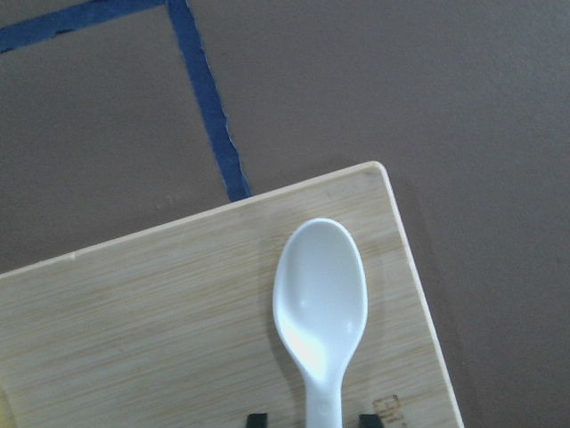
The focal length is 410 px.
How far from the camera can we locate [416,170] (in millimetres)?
172

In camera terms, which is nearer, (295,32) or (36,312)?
(36,312)

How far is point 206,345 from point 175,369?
1.4cm

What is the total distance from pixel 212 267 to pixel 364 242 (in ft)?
0.188

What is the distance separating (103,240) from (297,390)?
9.6 centimetres

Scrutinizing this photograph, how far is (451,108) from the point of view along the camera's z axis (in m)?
0.173

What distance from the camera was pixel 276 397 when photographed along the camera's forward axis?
0.153 metres

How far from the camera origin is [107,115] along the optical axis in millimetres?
167

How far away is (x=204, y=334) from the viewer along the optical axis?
152 millimetres

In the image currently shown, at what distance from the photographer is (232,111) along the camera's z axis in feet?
0.554

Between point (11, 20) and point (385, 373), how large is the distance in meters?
0.202

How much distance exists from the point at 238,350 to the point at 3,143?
124 mm

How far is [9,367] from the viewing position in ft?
0.489

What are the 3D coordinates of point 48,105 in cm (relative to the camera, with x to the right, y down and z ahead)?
(-9.5, -4.4, 16.6)

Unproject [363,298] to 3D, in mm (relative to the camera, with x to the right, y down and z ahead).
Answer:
(28, 29, 146)

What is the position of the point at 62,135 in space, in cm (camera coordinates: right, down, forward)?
(-8.9, -3.2, 16.6)

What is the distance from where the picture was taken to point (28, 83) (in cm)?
16.5

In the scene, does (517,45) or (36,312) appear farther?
(517,45)

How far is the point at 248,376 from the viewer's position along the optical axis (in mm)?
153

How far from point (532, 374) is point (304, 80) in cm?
15.6

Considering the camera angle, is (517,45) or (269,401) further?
(517,45)
